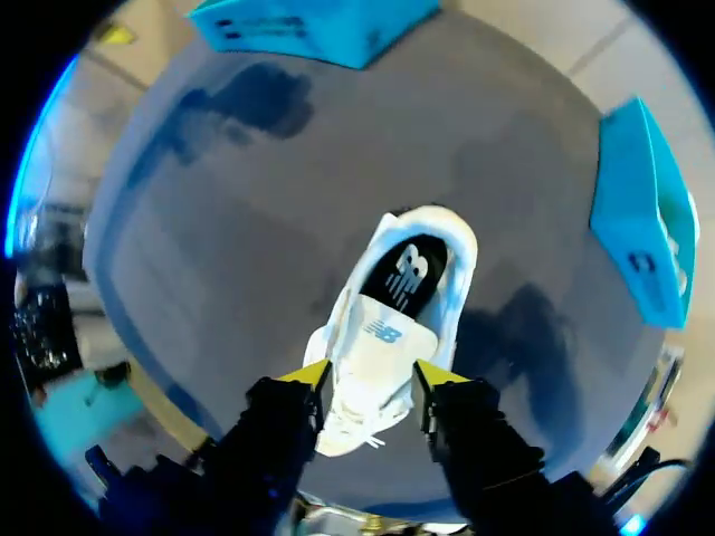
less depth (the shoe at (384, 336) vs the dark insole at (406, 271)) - The shoe
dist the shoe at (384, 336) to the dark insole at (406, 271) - 7.1cm
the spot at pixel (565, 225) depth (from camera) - 24.6cm
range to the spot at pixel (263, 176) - 24.7cm
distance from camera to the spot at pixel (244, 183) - 24.8cm
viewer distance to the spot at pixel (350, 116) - 24.1cm
